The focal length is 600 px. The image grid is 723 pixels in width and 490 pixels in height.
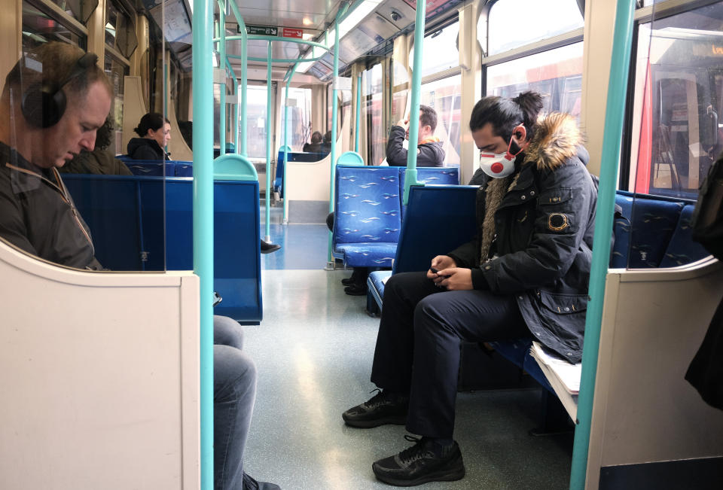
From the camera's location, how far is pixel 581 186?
2.01 m

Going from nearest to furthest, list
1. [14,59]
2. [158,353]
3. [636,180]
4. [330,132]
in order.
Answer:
[14,59] < [158,353] < [636,180] < [330,132]

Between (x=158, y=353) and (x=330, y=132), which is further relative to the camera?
(x=330, y=132)

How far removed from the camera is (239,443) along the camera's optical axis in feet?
5.16

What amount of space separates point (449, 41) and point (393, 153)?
1.57 metres

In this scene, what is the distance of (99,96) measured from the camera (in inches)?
45.3

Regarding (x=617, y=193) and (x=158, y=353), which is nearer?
(x=158, y=353)

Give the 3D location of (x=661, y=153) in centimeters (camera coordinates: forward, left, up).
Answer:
(152, -76, 23)

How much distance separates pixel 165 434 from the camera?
1290mm

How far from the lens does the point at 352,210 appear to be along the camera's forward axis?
463 centimetres

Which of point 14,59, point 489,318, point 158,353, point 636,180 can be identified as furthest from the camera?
point 489,318

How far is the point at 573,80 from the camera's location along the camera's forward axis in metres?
3.87

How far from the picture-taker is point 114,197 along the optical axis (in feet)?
3.97

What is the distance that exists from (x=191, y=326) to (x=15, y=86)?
557 millimetres

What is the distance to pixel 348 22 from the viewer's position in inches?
317

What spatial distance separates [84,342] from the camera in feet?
3.98

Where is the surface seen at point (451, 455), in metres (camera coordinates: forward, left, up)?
(2.04, -0.31, -0.72)

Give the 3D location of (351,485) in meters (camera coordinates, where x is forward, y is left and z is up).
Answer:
(1.98, 0.03, -0.79)

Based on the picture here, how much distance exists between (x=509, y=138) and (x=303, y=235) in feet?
18.2

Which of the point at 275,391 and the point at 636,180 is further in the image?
the point at 275,391

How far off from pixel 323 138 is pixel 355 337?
7.66 metres

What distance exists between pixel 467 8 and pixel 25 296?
461 cm

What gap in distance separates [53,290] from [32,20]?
50 centimetres
